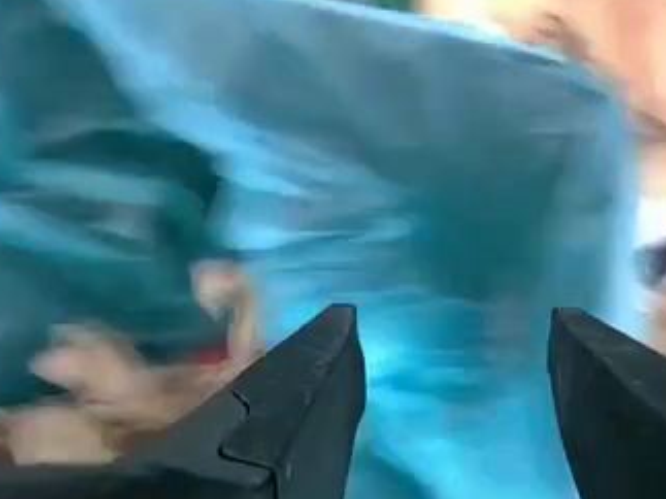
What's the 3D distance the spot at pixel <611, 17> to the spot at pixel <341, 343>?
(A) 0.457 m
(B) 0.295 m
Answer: (A)
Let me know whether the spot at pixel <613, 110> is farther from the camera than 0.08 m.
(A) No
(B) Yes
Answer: (B)
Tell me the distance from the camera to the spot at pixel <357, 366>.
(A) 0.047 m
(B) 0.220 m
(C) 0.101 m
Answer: (C)
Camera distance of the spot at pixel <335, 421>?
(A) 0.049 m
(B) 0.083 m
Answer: (B)
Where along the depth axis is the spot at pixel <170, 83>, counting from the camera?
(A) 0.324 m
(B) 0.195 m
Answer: (B)
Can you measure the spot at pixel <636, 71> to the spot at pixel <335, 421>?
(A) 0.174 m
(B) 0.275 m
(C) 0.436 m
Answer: (C)
